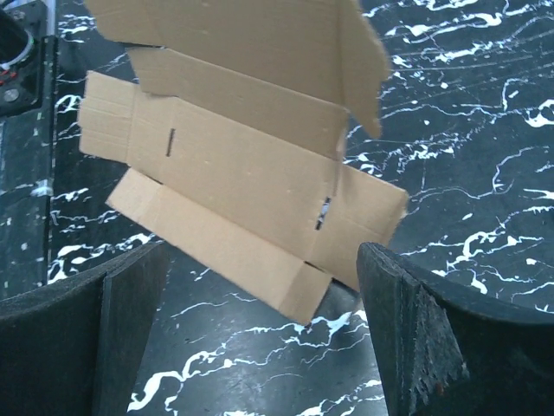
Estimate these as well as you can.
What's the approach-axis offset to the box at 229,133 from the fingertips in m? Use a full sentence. Projected onto the approach axis, the distance from the fingertips to the box at 229,133 comes to 0.151 m.
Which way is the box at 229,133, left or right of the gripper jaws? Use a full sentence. With respect to the fingers, the box at 229,133 is located on the left.
